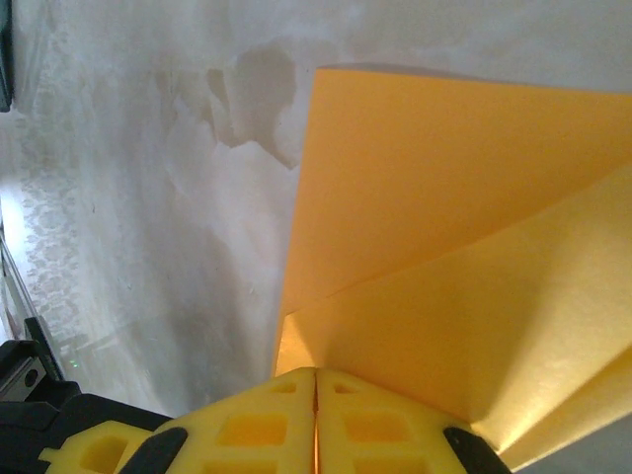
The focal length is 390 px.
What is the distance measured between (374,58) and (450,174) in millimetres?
27

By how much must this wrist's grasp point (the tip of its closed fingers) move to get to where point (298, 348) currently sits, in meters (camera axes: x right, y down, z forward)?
(-0.005, -0.007, 0.008)

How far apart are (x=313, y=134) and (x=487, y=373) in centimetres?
5.9

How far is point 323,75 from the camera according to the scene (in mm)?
83

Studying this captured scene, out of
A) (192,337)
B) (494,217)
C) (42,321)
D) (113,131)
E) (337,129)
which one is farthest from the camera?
(42,321)

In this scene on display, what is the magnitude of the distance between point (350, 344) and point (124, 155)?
13.9 centimetres

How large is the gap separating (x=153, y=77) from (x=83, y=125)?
0.097 metres

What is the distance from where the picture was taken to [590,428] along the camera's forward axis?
0.056m

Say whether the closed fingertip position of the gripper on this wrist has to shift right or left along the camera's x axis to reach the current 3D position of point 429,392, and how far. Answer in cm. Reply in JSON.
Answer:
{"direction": "right", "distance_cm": 2.1}

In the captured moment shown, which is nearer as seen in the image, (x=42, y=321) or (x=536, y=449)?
(x=536, y=449)

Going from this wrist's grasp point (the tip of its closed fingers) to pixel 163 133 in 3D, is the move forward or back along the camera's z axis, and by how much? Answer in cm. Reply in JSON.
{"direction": "forward", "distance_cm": 4.8}

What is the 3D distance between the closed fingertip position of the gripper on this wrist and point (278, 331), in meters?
0.021

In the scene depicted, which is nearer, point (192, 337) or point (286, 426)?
point (286, 426)

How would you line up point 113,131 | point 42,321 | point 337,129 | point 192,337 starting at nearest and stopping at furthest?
point 337,129
point 192,337
point 113,131
point 42,321

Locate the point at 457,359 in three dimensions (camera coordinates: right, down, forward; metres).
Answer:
(0.025, 0.021, 0.070)

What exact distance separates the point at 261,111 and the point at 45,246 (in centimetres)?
32.4

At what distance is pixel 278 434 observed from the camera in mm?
72

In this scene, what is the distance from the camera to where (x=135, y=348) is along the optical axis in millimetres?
198

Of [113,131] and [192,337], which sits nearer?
[192,337]

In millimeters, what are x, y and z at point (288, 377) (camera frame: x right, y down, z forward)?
(-6, 29, 84)

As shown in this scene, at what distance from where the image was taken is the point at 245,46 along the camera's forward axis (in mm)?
101

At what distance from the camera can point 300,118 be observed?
90mm

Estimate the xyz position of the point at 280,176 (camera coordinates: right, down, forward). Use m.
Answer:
(-0.009, -0.016, 0.098)

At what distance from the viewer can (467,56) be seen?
61mm

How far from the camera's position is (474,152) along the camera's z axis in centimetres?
6.2

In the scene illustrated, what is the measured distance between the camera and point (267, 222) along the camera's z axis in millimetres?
104
